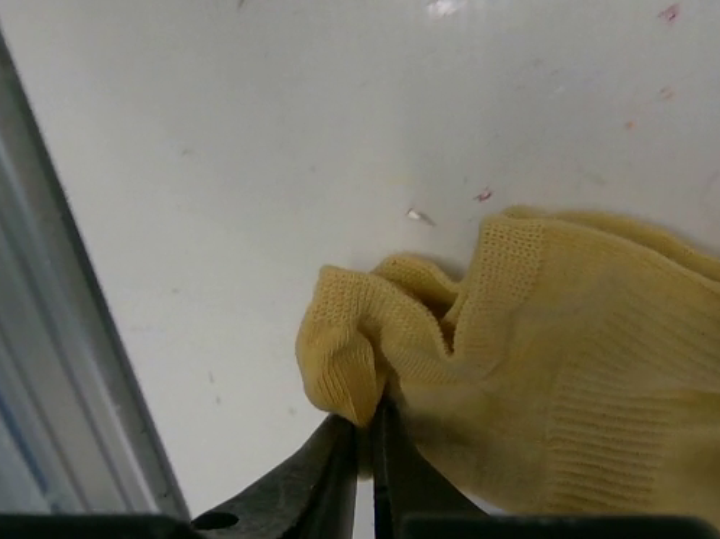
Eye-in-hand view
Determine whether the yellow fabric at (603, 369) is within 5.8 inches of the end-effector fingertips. Yes
